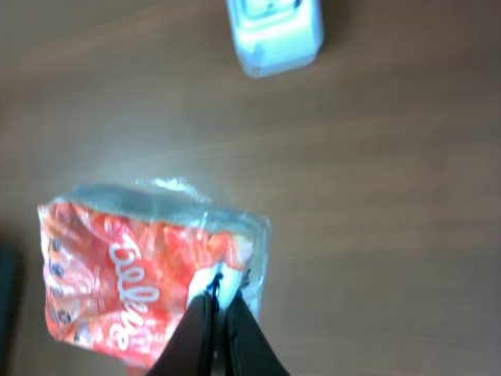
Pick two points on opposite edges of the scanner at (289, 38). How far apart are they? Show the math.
Actual size ≈ 10.6 cm
Endpoints: (233, 38), (323, 38)
Size in pixels = 323 - 233 = 90 px
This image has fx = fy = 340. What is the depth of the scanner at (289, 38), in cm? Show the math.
Distance = focal length * actual size / size in pixels = 340 * 10.6 / 90 = 40.0 cm
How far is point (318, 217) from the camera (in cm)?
37.8
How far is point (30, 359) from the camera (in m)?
0.486
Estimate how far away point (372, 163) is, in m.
0.369
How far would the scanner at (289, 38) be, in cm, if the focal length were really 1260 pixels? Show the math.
Distance = focal length * actual size / size in pixels = 1260 * 10.6 / 90 = 148.4 cm
